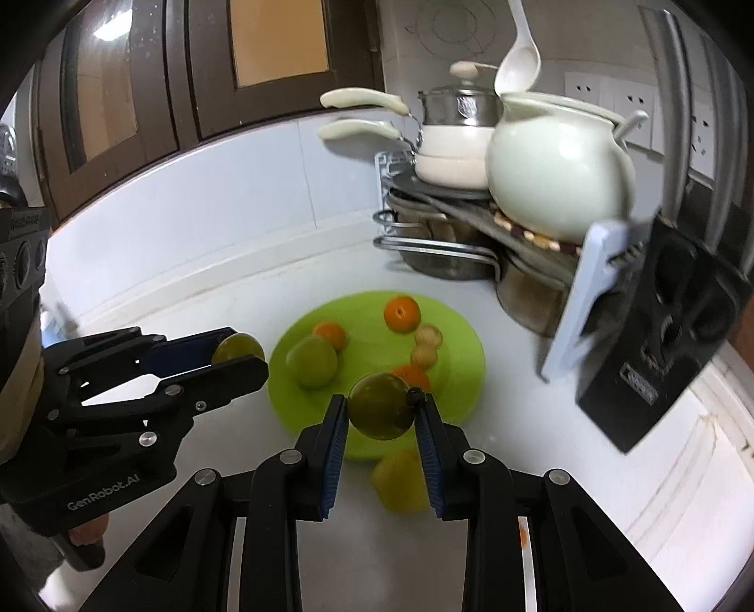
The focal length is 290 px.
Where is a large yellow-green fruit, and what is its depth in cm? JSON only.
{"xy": [381, 413], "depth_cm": 10.7}
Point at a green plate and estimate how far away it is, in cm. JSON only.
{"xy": [375, 349], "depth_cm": 32.2}
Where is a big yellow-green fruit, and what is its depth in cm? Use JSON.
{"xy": [399, 483], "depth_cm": 17.0}
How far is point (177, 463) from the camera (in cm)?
21.8
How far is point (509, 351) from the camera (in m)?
0.305
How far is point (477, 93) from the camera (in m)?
0.265
